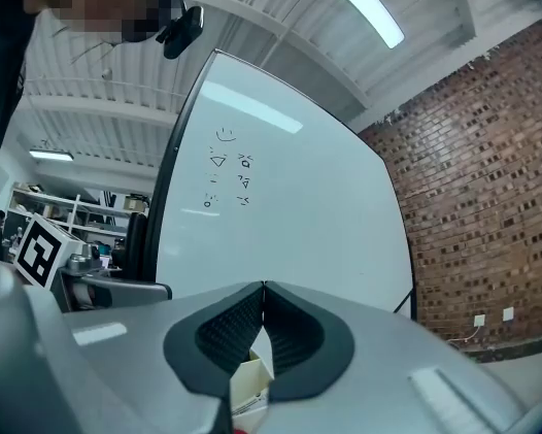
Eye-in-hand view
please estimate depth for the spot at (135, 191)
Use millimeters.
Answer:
~2172 mm
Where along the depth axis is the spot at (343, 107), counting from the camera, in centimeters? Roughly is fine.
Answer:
~140 cm
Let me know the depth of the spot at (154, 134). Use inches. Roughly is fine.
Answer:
~62 in
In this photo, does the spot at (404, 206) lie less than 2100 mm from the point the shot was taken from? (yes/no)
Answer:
yes
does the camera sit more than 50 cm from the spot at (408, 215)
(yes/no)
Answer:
yes
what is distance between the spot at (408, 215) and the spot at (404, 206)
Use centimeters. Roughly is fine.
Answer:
~8 cm
